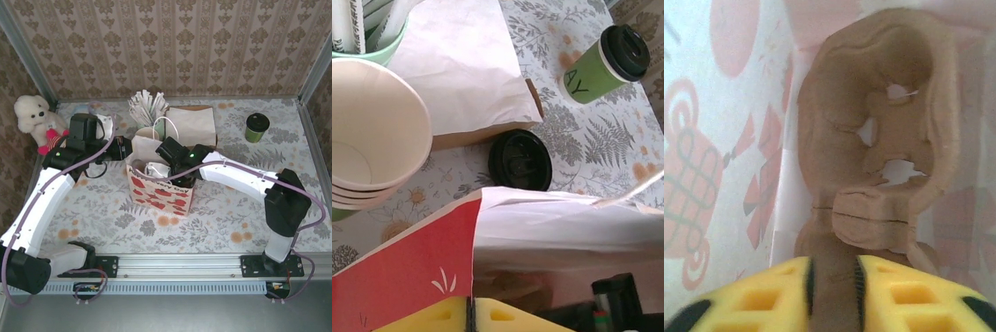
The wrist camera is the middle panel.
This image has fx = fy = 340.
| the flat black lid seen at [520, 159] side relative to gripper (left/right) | Right. |
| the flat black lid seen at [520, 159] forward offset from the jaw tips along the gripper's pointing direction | 35 cm. |
